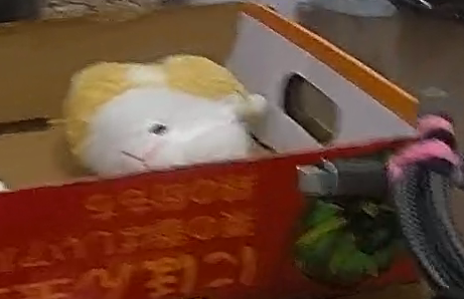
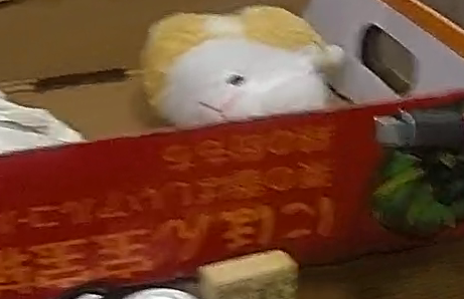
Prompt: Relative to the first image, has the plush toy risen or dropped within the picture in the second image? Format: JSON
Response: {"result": "risen"}

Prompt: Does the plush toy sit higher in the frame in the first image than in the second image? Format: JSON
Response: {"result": "no"}

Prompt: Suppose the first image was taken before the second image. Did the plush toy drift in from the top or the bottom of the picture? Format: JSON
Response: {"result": "the bottom"}

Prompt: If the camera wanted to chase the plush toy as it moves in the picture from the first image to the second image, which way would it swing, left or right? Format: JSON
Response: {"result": "right"}

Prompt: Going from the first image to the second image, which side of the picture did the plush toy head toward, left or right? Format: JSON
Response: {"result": "right"}

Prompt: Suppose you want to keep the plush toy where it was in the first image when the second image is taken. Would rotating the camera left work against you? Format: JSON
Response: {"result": "yes"}

